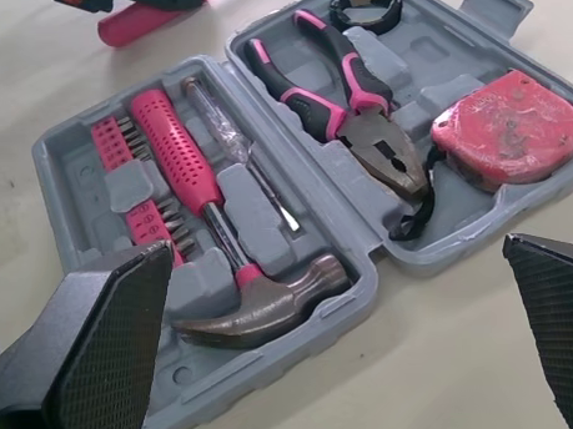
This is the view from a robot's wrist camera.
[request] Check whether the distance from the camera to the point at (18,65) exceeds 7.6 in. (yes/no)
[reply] Yes.
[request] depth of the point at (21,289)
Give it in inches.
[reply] It's about 10.1 in away.
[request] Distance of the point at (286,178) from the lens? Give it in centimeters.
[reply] About 23.7 cm from the camera.
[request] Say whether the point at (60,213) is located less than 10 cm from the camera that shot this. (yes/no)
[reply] No.
